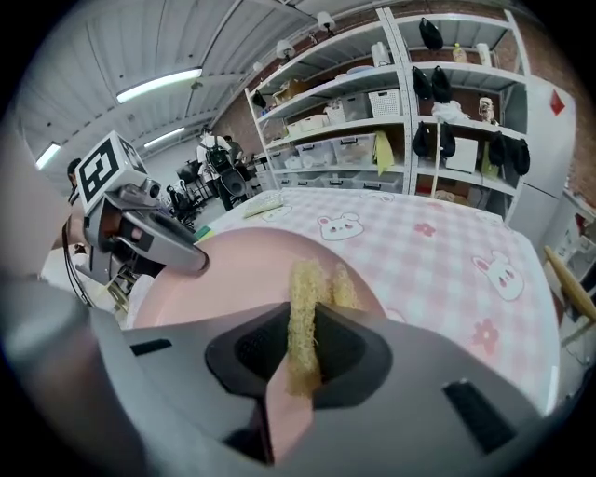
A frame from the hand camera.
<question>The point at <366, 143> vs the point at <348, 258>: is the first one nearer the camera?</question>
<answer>no</answer>
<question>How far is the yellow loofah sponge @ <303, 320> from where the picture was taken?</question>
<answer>around 91 mm</answer>
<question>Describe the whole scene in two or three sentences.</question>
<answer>A gripper holds a rough, yellowish, sponge-like piece over a round pink plate, on a table covered with a pink and white checked cloth with rabbit faces and flowers. Another gripper device with a black and white square marker is at the left. Behind the table are white shelves with bins, boxes and hanging black items, in a large room with strip lights on the ceiling.</answer>
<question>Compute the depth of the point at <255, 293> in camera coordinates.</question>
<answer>around 145 mm</answer>
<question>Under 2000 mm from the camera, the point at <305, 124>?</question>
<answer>yes</answer>
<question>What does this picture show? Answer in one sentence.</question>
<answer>It shows a wide-angle view from a gripper working at a table with a patterned cover, with storage shelves in the background.</answer>
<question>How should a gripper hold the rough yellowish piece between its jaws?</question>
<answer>Gently but firmly, by its sides</answer>
